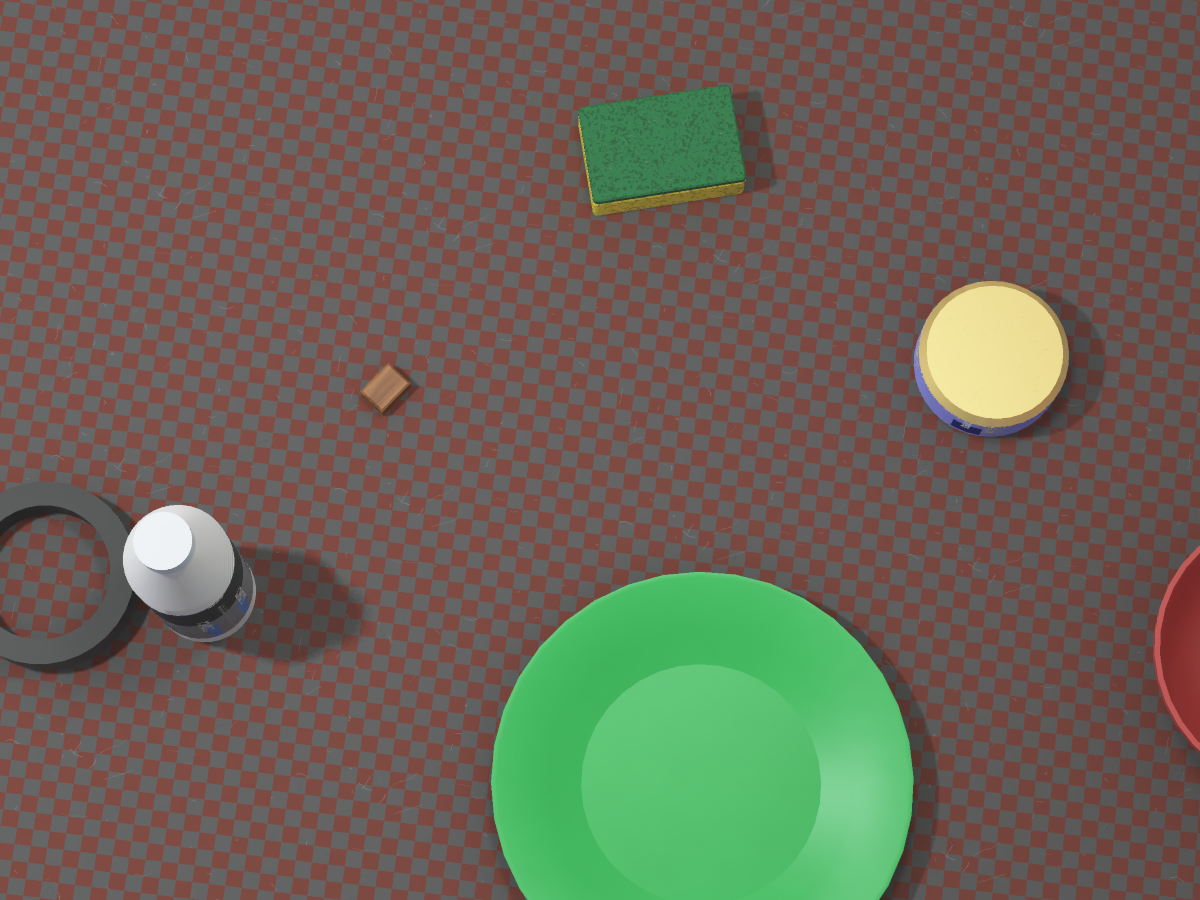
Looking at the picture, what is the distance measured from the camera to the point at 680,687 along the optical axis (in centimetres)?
164.9

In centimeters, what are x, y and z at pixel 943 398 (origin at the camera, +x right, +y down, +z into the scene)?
(19.3, -2.9, 165.2)

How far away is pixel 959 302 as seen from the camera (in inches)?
65.44

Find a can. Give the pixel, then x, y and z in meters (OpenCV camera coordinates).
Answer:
(991, 358), at (0.221, -0.052, 1.656)

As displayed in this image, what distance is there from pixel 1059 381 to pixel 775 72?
251mm

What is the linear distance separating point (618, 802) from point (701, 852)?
54 mm

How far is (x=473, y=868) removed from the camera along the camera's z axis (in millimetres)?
1632

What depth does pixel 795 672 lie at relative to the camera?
164.6cm

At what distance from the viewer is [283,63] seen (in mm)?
1726

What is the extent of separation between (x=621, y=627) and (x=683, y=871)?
140 millimetres

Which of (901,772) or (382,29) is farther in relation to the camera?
(382,29)

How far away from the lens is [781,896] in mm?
1622

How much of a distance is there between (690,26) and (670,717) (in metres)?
0.409

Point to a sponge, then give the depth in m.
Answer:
[661,150], 1.684 m

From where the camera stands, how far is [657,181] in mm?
1681

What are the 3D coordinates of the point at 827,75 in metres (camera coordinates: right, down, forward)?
(0.134, -0.220, 1.726)

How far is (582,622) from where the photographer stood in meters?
1.639
